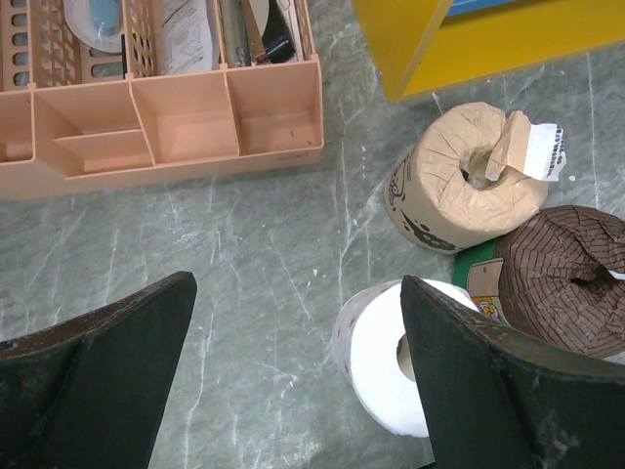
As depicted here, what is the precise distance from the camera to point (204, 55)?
0.355 meters

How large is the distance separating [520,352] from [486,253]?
274mm

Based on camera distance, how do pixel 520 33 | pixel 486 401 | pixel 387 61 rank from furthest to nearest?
1. pixel 520 33
2. pixel 387 61
3. pixel 486 401

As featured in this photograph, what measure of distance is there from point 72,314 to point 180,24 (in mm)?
309

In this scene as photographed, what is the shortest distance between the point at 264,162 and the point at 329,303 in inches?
6.17

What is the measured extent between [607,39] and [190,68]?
48.5cm

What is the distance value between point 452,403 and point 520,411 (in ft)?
0.112

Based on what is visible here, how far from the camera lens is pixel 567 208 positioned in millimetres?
299

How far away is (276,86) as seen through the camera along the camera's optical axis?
362mm

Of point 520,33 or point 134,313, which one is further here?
point 520,33

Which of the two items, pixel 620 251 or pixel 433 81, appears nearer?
pixel 620 251

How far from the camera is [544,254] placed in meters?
0.283

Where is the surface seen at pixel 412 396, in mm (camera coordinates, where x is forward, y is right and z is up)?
(266, 71, -111)

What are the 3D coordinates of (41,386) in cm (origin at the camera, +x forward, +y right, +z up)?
(7.0, -5.0, -2.8)

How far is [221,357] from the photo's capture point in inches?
14.72

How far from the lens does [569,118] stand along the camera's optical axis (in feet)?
1.442

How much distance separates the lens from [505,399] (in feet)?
0.250

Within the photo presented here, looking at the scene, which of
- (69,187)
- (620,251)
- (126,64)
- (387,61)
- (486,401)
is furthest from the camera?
(387,61)

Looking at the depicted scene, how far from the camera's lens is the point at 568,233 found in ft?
0.933

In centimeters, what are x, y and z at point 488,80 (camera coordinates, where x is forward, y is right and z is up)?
(44.2, 20.7, 18.2)

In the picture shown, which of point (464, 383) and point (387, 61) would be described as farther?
point (387, 61)

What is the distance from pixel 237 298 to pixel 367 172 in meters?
0.191

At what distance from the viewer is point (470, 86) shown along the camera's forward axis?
17.30 inches
